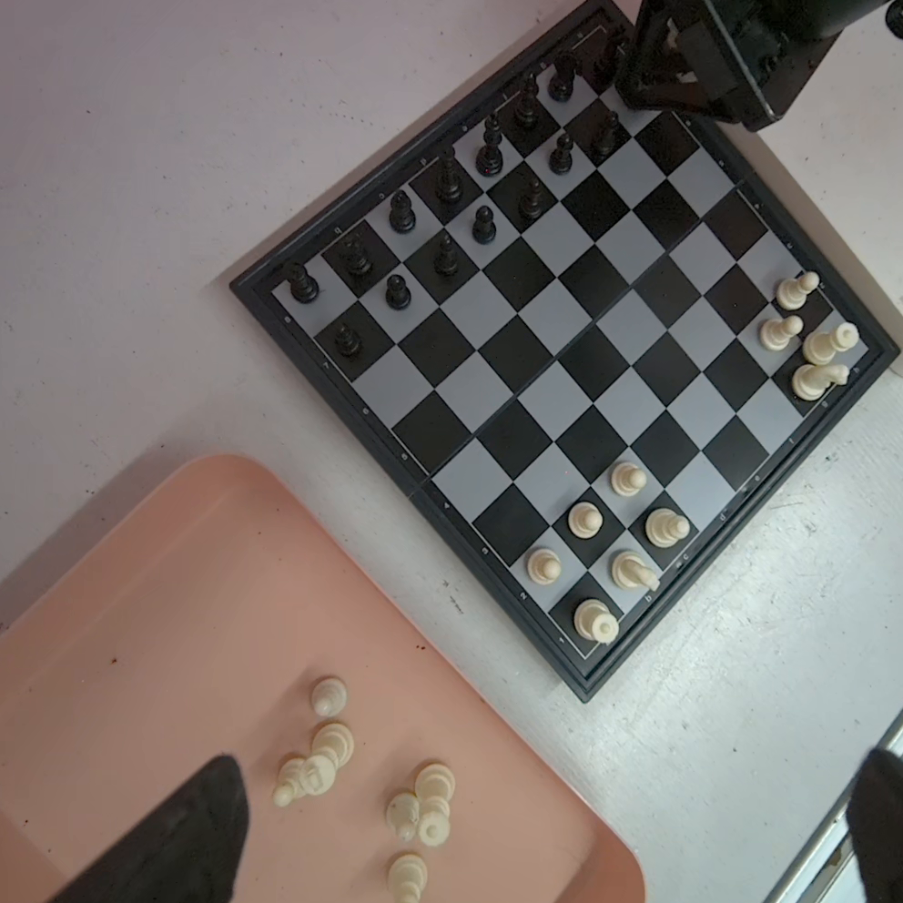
[request] Is the width of the board at (578, 356) shorter than 20 inches? Answer yes or no.
[reply] yes
[request] What 3D move in camera directions (left/right, up/down, forward/back) takes the board at (578, 356) to the position of the black pawn at (402, 216)? In inches, please. Positive means right and up and forward.
[reply] (-3.4, +2.5, -0.4)
[request] Which horizontal direction should the pink tray at (159, 667) be moved so that it is in the centre of the image, not off to one side?
[reply] right
[request] If you start at the board at (578, 356) and move toward the pink tray at (159, 667) in the picture, do you go down or up?
[reply] down
